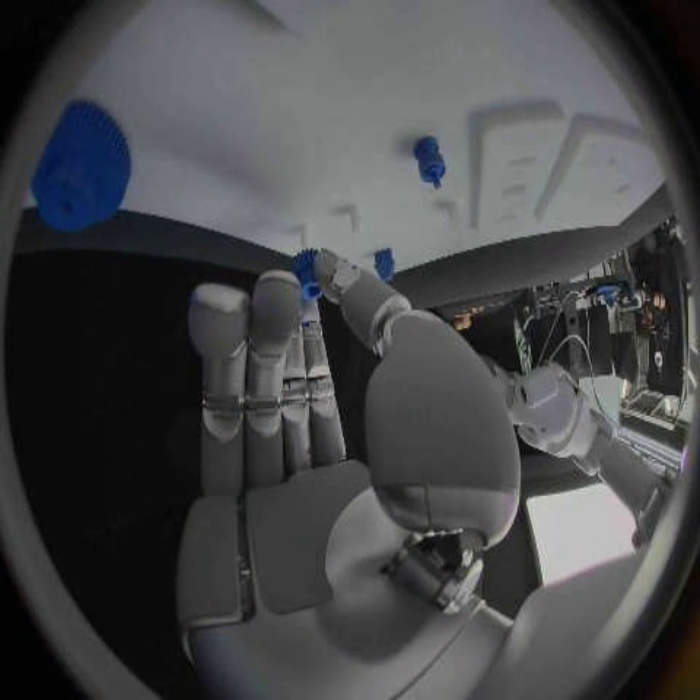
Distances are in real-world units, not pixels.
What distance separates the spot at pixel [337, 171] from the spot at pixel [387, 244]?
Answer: 99 mm
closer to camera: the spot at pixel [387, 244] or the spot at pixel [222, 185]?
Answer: The spot at pixel [222, 185]
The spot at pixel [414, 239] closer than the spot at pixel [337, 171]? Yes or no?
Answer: No
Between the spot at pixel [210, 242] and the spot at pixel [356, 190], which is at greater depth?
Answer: The spot at pixel [210, 242]
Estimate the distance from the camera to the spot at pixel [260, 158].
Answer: 75 mm
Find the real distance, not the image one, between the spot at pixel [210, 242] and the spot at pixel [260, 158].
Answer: 95 mm
